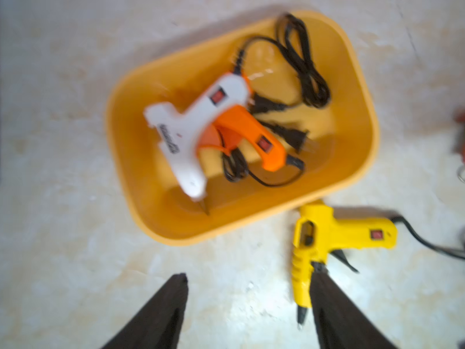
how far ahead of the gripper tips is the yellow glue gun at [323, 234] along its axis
Around 0.104 meters forward.

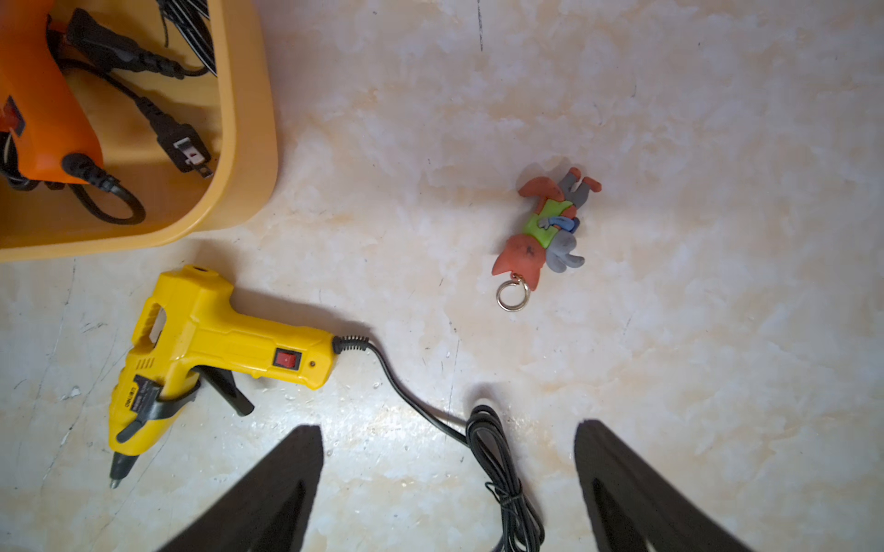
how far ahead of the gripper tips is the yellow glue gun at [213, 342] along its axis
Around 0.086 meters forward.

